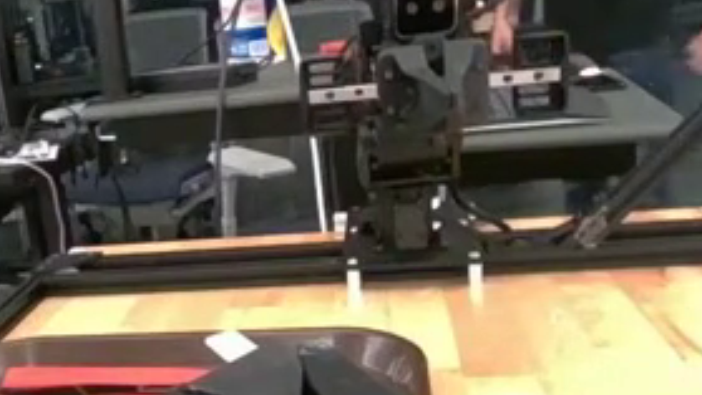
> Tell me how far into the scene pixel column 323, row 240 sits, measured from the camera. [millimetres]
Its depth is about 857 mm.
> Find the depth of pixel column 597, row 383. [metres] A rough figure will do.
0.55 m.
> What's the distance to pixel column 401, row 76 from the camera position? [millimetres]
Pixel column 401, row 76 sits about 577 mm away.
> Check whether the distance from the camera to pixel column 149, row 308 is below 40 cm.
No
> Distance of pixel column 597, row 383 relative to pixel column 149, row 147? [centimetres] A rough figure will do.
75 cm
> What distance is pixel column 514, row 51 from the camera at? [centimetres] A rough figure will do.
I'd say 61 cm.
